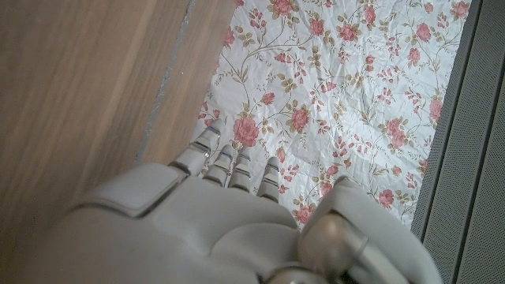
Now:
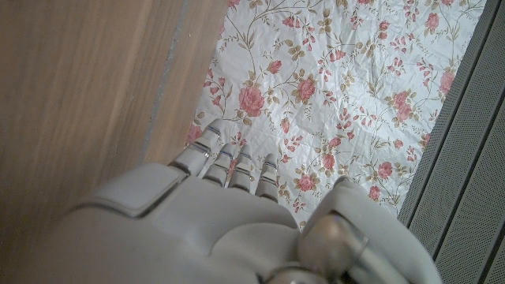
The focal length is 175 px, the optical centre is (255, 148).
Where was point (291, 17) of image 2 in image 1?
[282, 54]
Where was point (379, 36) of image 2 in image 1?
[367, 69]
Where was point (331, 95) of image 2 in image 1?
[324, 124]
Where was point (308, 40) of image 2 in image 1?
[300, 74]
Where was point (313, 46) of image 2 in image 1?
[305, 79]
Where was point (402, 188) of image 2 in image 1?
[406, 217]
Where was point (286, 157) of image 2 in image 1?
[282, 187]
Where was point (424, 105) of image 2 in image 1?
[417, 131]
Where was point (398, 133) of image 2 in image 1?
[395, 160]
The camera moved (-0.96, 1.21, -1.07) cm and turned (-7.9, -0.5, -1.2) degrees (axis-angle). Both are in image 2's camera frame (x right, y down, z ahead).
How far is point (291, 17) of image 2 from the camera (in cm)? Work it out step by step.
Same point in image 1: (282, 54)
Lens distortion: small, but non-square pixels can throw off triangulation
Depth: about 52.3 cm
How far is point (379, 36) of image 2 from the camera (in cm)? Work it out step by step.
Same point in image 1: (367, 69)
Lens distortion: small, but non-square pixels can throw off triangulation
Depth: about 57.2 cm
